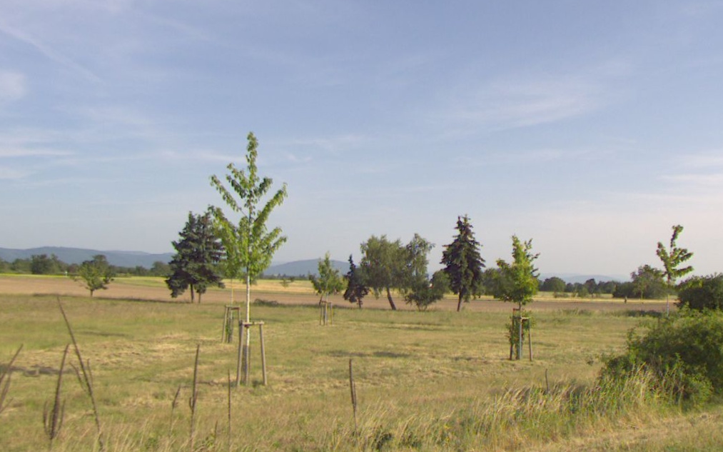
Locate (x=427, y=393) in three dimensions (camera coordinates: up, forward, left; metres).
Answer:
(-3.52, 15.26, -1.44)

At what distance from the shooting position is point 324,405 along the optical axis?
45.5ft

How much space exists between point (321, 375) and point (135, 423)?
688cm

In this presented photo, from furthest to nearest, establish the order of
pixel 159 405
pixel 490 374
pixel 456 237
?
pixel 456 237 → pixel 490 374 → pixel 159 405

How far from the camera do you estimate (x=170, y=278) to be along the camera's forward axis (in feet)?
251

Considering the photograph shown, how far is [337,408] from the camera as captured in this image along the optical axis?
533 inches

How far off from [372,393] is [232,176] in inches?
231

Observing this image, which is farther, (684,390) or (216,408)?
(684,390)

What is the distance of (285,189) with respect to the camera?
54.8ft

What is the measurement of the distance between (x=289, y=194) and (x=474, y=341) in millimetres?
16120

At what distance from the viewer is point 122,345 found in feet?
80.9

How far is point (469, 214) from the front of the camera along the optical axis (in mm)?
72015

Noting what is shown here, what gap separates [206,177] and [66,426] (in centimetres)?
723

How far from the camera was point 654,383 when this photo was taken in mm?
14676

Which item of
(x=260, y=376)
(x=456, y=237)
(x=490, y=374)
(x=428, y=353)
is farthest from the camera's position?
(x=456, y=237)

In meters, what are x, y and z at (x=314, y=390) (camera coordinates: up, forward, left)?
(-3.56, 15.66, 1.06)

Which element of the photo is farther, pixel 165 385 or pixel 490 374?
pixel 490 374

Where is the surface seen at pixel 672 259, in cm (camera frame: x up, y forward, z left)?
(-139, 3058, -1346)

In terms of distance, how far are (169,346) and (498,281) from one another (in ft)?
38.2

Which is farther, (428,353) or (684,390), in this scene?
(428,353)

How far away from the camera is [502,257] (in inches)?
944

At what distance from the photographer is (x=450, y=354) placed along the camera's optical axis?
2454 centimetres

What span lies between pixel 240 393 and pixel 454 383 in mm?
5526
